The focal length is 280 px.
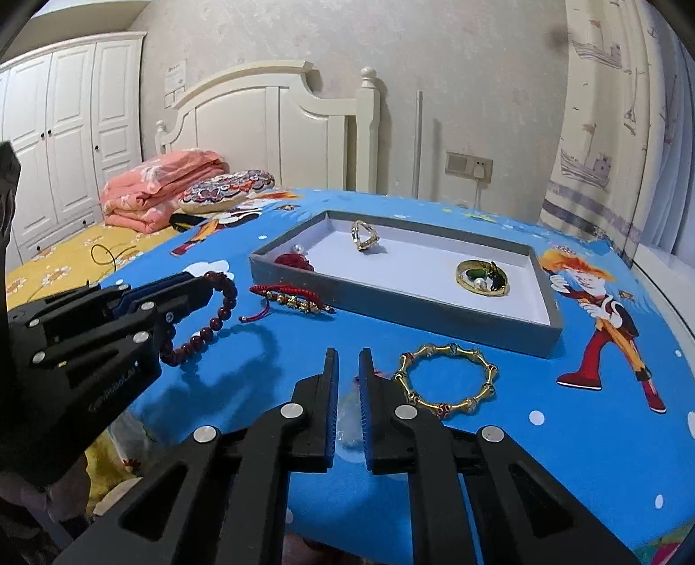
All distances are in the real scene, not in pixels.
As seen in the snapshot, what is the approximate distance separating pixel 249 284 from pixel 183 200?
785mm

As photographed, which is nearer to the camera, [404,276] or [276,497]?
[276,497]

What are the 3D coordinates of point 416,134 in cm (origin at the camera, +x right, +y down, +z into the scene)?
(24.3, -52.8, 86.7)

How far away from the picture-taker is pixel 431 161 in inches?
37.08

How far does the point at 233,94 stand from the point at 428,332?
1439mm

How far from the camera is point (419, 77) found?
0.80 m

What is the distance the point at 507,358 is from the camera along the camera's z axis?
188mm

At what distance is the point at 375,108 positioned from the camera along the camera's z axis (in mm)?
882

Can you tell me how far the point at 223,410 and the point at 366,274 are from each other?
19.8 cm

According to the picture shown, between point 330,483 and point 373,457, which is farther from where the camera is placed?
point 330,483

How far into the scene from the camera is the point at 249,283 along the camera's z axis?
28.6 cm

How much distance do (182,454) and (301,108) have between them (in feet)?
4.02

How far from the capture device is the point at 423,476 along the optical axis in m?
0.05

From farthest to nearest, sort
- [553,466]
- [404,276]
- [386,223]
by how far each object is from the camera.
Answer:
[386,223] → [404,276] → [553,466]

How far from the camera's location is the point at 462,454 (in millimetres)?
62

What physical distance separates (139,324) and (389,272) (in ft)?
0.81

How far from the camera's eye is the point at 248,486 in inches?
1.83

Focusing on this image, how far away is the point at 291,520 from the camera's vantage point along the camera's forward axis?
0.317 ft

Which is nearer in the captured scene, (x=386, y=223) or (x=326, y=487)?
(x=326, y=487)

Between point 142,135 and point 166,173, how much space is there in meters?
1.30

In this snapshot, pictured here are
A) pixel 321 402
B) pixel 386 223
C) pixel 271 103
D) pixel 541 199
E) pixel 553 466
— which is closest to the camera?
pixel 321 402

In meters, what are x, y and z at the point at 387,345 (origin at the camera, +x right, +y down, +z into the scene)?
(0.031, 0.048, 0.208)

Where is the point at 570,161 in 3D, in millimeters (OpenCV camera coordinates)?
(592, -327, 509)
